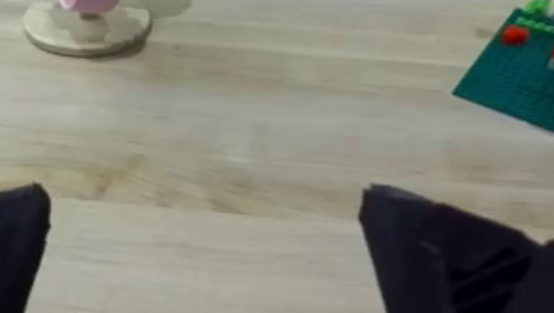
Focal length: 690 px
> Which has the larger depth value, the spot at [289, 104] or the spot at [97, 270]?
the spot at [289, 104]
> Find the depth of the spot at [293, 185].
424 mm
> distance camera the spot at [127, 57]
514 mm
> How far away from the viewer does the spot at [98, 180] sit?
410 mm
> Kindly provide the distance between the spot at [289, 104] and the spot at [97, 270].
194 mm
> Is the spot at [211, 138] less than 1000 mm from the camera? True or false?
true
